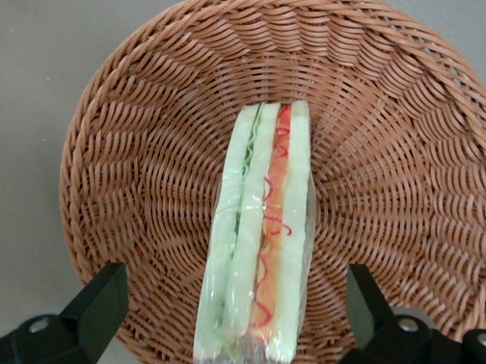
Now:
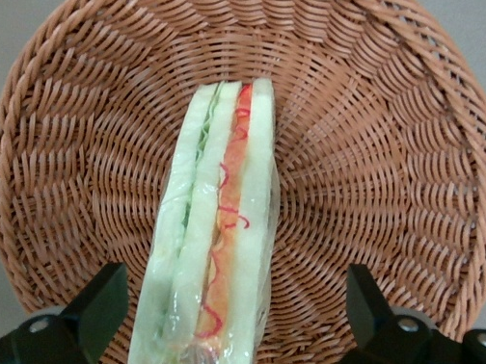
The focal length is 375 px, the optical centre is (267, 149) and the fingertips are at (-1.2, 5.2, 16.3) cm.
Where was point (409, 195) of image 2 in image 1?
[432, 204]
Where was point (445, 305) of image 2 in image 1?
[464, 306]
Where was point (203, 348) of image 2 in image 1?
[257, 336]
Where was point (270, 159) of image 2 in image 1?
[308, 174]
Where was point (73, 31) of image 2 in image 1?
[136, 61]
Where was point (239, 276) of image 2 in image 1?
[284, 276]
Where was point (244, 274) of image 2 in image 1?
[289, 275]
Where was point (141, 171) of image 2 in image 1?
[188, 181]
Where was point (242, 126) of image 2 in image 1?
[283, 144]
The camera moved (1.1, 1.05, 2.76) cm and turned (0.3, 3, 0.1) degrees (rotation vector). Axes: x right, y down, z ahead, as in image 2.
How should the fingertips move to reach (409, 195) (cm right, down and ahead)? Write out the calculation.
In image 1: (432, 204)
Lens distortion: small
Without the rotation = (432, 204) rotated by (-0.3, -3, -0.1) degrees = (409, 205)
Shift in y = 205 − 195 = 10 px
Pixels from centre = 205 − 149 = 56 px
Depth = (focal length × move down − pixels from centre × move ahead) / shift = (375 × 1.05 − 56 × 2.76) / 10 = (393.75 − 154.56) / 10 = 239.19 / 10 = 23.9 cm
Right of the camera = (x − centre x) × depth / focal length = (409 − 267) × 23.9 / 375 = 9.1 cm
Down from the camera = (y − centre y) × depth / focal length = (195 − 149) × 23.9 / 375 = 2.9 cm
Offset = (right, down, depth) − fingertips = (9.1, 2.9, 23.9) − (-1.2, 5.2, 16.3) = (10.3, -2.3, 7.6) cm
If I closed now, would that point be between the fingertips? no
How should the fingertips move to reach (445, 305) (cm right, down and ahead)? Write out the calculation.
In image 1: (464, 306)
Lens distortion: small
Without the rotation = (464, 306) rotated by (-0.3, -3, -0.1) degrees = (440, 304)
Shift in x = 440 − 445 = -5 px, too small to triangulate
Depth ≈ 21.3 cm
Right of the camera ≈ 10.2 cm
Down from the camera ≈ 9.0 cm
Offset = (right, down, depth) − fingertips = (10.2, 9.0, 21.3) − (-1.2, 5.2, 16.3) = (11.4, 3.8, 5.0) cm
If I closed now, would that point be between the fingertips? no
